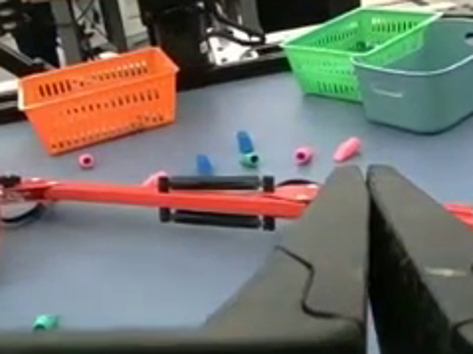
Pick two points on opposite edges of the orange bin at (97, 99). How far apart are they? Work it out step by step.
Real span ~ 14.2 cm
Opposite edges: (28, 119), (176, 78)
Span in pixels = sqrt((176 - 28)**2 + (119 - 78)**2) = 154 px
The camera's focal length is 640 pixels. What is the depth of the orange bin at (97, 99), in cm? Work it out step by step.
Distance from the camera = focal length * real span / span in pixels = 640 * 14.2 / 154 = 59.0 cm
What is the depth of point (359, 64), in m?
0.57
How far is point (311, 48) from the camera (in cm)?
69.8
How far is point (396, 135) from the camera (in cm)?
55.8
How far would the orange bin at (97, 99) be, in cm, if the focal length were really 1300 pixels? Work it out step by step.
Distance from the camera = focal length * real span / span in pixels = 1300 * 14.2 / 154 = 119.9 cm
